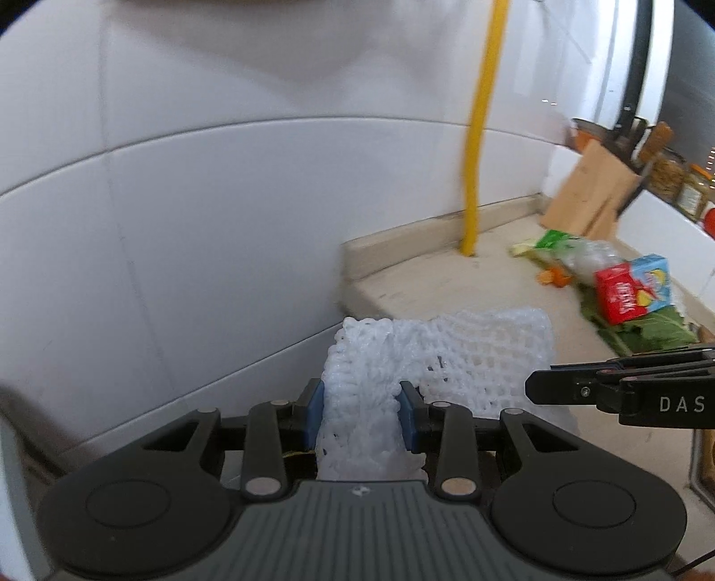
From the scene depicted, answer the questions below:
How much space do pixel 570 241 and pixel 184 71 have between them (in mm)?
461

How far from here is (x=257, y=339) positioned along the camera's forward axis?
1.097ft

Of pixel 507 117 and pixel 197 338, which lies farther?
pixel 507 117

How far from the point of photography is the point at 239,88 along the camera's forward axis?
0.18 metres

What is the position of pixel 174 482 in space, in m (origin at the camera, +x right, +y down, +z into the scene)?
(-0.039, 0.038, 0.056)

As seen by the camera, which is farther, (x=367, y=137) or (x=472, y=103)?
(x=472, y=103)

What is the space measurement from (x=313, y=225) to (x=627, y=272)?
1.200ft

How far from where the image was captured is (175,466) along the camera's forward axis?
6.1 cm

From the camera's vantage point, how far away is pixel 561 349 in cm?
30.7

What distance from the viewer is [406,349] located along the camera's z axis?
14.7cm

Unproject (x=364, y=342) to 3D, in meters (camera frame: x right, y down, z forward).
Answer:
(0.003, 0.016, 0.150)

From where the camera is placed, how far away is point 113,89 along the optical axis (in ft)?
0.41

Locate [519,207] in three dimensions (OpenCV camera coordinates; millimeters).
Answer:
(317, -197, 579)

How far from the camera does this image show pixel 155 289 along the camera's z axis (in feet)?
0.76

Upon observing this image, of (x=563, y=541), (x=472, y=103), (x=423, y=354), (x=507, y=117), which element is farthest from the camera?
(x=507, y=117)

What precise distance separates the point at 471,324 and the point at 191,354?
0.25 meters

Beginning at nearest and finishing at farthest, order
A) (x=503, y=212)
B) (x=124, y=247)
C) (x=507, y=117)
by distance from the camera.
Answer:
(x=124, y=247), (x=507, y=117), (x=503, y=212)

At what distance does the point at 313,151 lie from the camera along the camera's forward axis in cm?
25.1

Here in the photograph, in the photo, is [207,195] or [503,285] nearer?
[207,195]

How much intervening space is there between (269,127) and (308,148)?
4.1 cm

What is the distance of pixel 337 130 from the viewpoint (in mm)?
252

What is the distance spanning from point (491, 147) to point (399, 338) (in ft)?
1.33

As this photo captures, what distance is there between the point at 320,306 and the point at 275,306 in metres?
0.06
